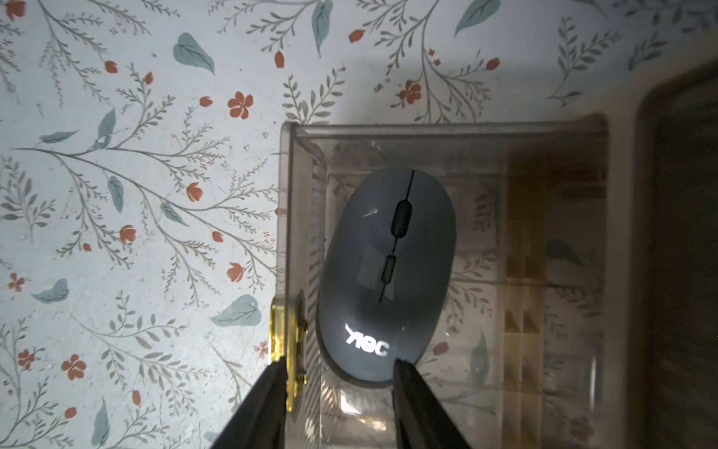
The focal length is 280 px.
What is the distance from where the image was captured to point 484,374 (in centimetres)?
17.6

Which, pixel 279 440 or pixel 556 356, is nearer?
pixel 279 440

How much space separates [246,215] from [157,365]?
11.1 centimetres

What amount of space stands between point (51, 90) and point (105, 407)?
20.2 cm

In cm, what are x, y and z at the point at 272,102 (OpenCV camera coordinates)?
(-5.5, -7.2, 17.3)

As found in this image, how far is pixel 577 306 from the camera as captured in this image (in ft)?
0.57

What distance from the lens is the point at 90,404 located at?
181mm

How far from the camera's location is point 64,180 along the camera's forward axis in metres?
0.18

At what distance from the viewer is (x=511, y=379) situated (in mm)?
175

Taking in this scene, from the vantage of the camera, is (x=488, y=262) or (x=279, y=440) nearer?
(x=279, y=440)

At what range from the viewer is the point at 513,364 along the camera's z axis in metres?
0.17

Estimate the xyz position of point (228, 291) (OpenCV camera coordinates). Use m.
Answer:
(-0.085, 0.040, 0.177)

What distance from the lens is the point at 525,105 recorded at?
0.562 feet

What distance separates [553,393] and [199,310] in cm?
22.3

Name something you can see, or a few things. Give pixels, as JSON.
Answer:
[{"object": "clear drawer", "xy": [298, 215]}]

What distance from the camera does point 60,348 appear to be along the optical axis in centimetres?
18.0

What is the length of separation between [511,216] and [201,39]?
21.9 centimetres
